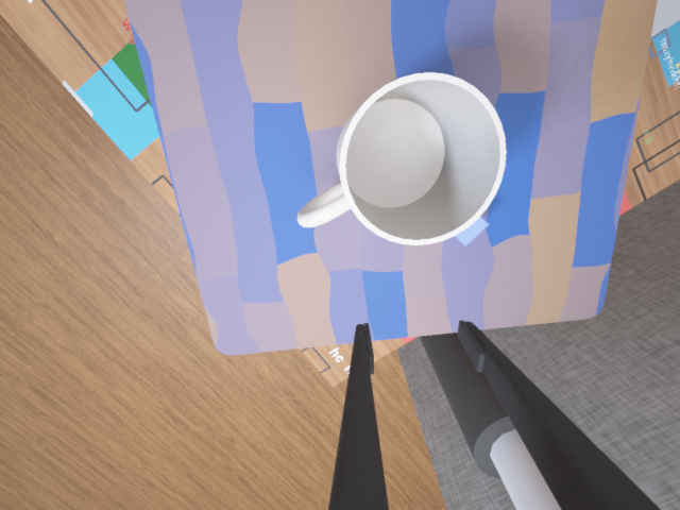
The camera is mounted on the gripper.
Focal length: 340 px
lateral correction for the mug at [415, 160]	Right
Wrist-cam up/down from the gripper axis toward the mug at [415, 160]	Up
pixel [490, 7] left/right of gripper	Right
